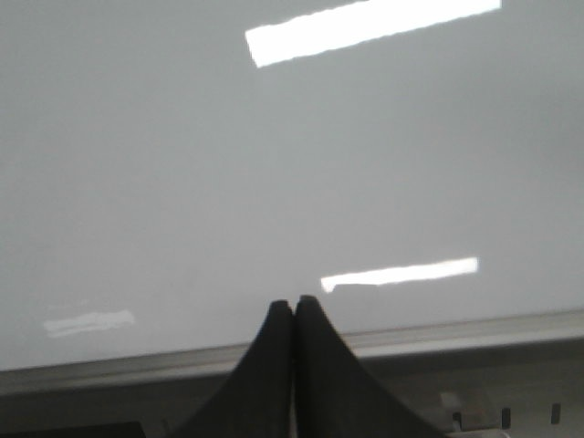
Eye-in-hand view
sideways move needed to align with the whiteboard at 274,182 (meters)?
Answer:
0.013 to the left
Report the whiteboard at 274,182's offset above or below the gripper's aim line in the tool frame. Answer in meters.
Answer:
0.027 down
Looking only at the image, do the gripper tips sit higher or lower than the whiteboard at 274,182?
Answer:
lower
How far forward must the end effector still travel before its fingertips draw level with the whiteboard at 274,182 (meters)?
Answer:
0.219
